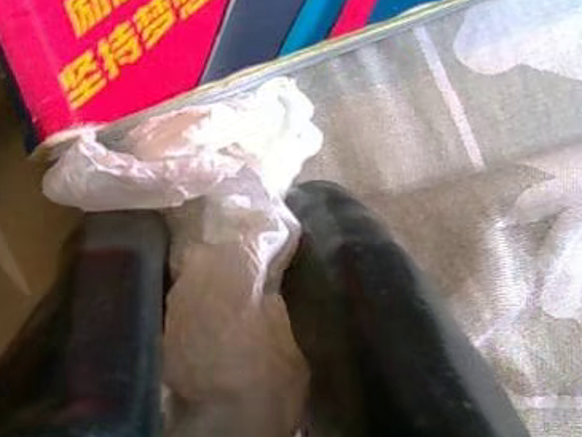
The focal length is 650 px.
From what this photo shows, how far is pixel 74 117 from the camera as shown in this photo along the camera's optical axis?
0.287 feet

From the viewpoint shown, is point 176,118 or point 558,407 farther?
point 558,407

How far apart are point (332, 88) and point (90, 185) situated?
0.040 metres

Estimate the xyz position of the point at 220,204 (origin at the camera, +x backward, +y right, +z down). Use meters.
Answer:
(-0.092, -0.010, -0.002)

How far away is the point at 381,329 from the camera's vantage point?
71mm

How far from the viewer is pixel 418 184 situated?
0.107 metres

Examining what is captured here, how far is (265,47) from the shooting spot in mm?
97

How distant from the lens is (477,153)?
0.361ft

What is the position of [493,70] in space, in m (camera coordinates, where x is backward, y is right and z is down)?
(-0.110, 0.032, -0.024)

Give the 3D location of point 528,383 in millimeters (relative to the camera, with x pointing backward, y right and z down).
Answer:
(-113, 40, 28)

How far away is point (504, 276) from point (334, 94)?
0.041m

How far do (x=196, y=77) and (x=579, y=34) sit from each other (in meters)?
0.066

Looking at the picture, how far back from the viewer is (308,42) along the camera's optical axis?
0.324 ft

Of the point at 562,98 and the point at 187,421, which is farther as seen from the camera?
the point at 562,98

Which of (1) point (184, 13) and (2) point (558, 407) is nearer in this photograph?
(1) point (184, 13)

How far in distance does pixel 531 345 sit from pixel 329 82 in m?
0.056

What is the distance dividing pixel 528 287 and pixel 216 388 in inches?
2.34

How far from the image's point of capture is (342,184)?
10.3 cm

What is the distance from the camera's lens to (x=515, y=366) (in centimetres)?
11.2

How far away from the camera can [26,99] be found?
0.087 m
